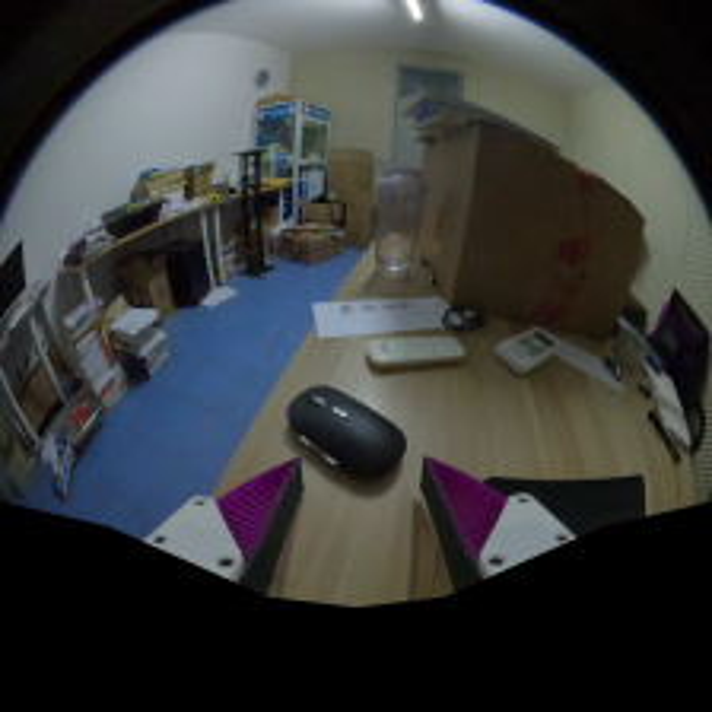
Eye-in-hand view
At what distance from the camera does the spot at pixel column 224, row 141 appear?

2.02 m

Pick the nearer of the spot at pixel column 389, row 449 and the spot at pixel column 408, row 138.

The spot at pixel column 389, row 449

How far does the spot at pixel column 224, row 271 lie from the point of view of this shot?

2.18 m

What distance is the spot at pixel column 290, row 201 from the camera at?

2.81 m

Give the depth of the spot at pixel column 465, row 281 relative to the camera.

0.40 m

Check whether the distance from the camera to the spot at pixel column 173, row 405 exceeds 0.5 m.

Yes

